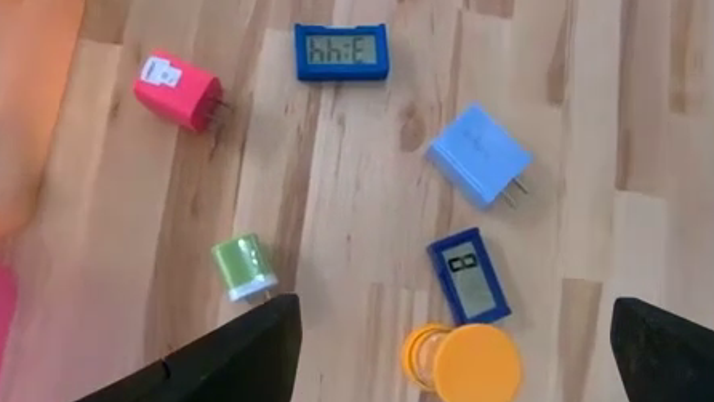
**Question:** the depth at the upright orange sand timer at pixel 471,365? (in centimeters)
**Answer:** 23.8 centimeters or so.

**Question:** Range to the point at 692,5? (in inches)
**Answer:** I'd estimate 16.0 inches.

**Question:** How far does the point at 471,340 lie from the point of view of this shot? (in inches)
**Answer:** Roughly 9.5 inches from the viewpoint.

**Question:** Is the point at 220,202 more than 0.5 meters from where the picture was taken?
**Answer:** No

